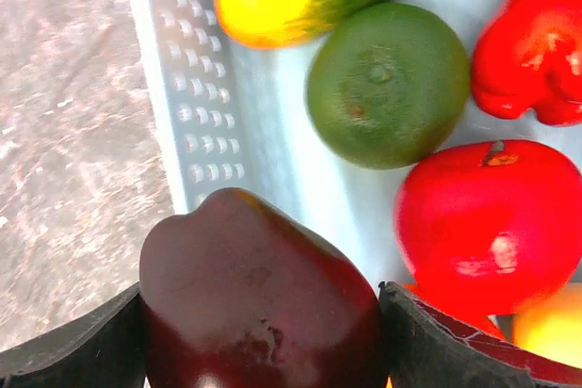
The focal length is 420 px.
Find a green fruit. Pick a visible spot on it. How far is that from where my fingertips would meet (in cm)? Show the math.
Where the fingertips would meet: at (267, 287), depth ≈ 14.9 cm
Green fruit: at (387, 86), depth ≈ 17.7 cm
Ahead = object depth - fingertip depth = 17.7 - 14.9 = 2.8 cm
Right of the fingertips ≈ 5.1 cm
Down from the fingertips ≈ -8.2 cm
Total distance = sqrt(ahead^2 + right^2 + down^2) = sqrt(2.8^2 + 5.1^2 + (-8.2)^2) = 10.1 cm
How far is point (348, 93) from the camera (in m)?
0.18
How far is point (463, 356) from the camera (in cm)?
8.4
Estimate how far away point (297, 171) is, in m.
0.26
